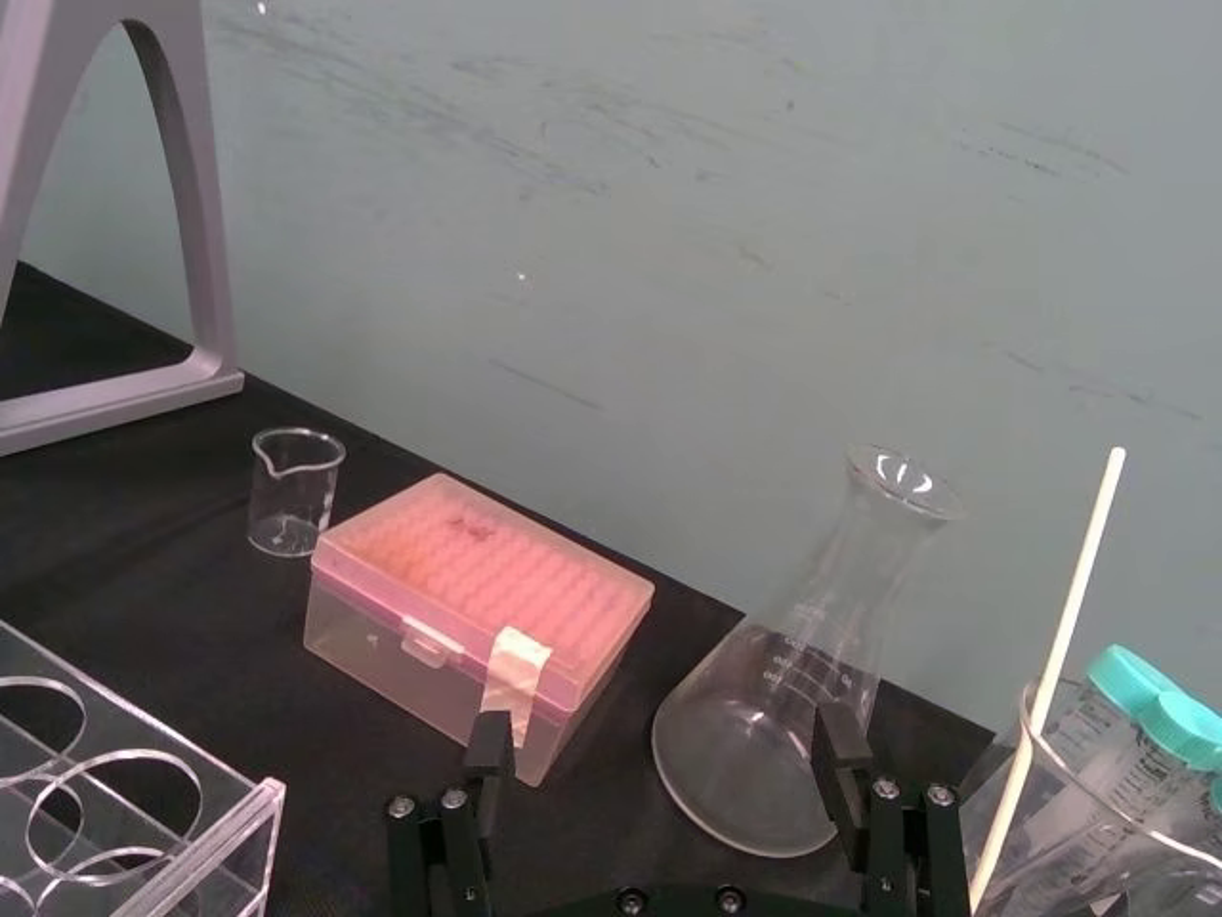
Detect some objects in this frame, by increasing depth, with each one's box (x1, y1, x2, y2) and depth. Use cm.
- small glass beaker: [960, 680, 1216, 917]; 24.2 cm
- pink pipette tip box: [306, 474, 653, 785]; 26.9 cm
- grey plastic stand: [0, 0, 242, 455]; 28.9 cm
- glass Erlenmeyer flask: [653, 447, 960, 858]; 29.6 cm
- small glass beaker: [248, 428, 346, 558]; 32.8 cm

